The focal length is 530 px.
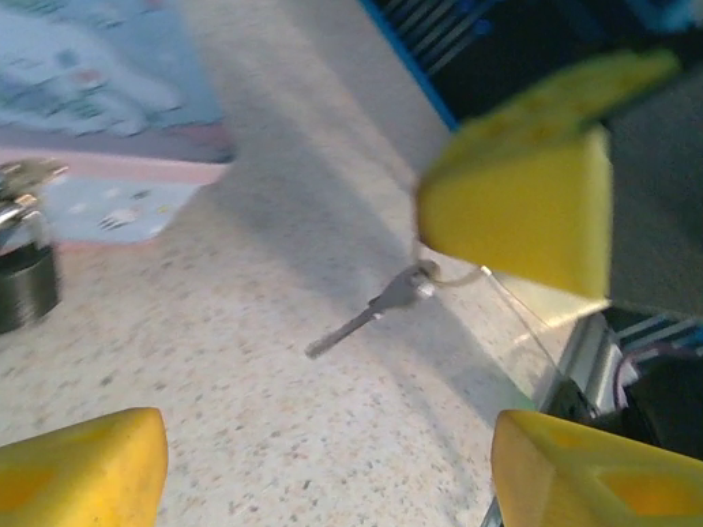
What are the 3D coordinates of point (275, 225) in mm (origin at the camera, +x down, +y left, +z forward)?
(-25, 50, 346)

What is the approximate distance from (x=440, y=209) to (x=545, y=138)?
2.5 centimetres

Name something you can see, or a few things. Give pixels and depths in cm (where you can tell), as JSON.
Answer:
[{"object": "tiny dark padlock", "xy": [14, 278], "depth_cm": 18.4}, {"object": "pale blue cartoon tin", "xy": [36, 82], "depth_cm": 17.5}, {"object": "small silver key", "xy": [373, 311]}]

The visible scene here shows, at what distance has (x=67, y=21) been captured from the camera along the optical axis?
0.651ft

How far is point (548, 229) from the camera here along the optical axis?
0.350 ft

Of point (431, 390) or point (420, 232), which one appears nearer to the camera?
point (420, 232)

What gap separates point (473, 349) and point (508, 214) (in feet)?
1.149

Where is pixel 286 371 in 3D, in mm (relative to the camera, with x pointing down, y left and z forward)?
(59, 36, 292)

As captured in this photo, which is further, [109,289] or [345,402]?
[345,402]

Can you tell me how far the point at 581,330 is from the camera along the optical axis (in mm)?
634

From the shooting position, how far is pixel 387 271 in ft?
1.348

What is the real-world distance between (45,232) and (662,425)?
15.30 inches

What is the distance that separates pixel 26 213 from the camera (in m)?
0.183

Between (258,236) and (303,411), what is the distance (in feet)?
0.362

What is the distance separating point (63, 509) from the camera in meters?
0.060

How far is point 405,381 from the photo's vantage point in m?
0.361

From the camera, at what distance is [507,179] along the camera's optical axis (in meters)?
0.107

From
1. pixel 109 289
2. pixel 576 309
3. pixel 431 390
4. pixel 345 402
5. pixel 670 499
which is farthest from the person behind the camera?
pixel 576 309
